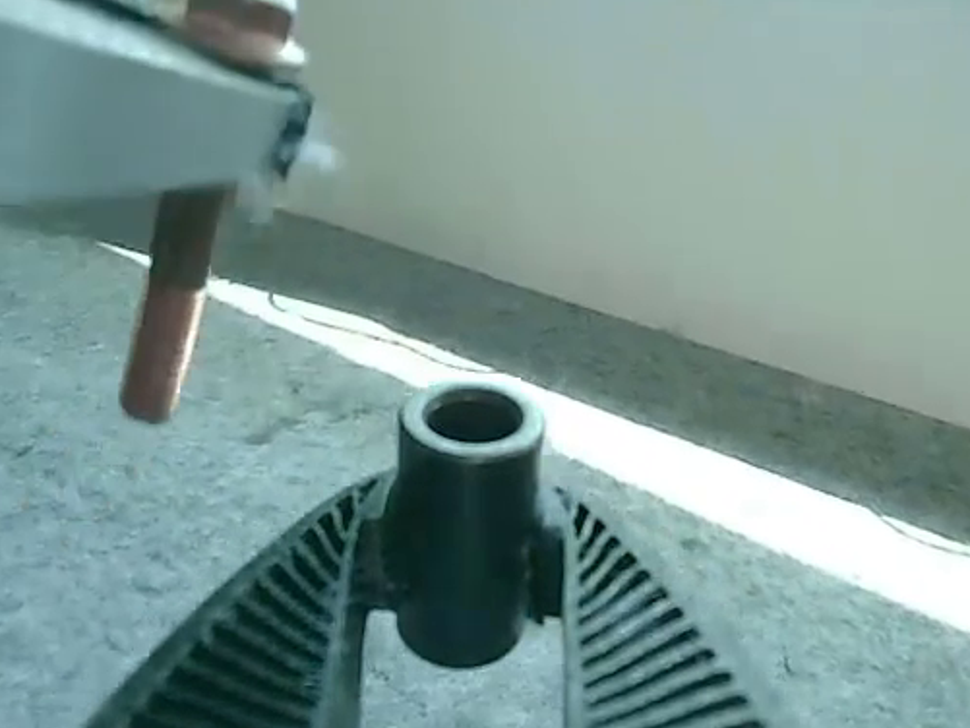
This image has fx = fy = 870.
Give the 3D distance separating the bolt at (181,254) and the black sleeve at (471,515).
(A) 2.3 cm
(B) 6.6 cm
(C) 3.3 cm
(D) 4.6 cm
(B) 6.6 cm
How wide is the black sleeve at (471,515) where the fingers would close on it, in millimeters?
20 mm
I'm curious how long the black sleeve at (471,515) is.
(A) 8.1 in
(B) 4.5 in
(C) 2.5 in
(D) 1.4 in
(D) 1.4 in
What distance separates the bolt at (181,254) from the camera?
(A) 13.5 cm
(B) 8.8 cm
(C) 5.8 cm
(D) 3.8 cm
(A) 13.5 cm
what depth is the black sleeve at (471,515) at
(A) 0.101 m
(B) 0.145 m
(A) 0.101 m
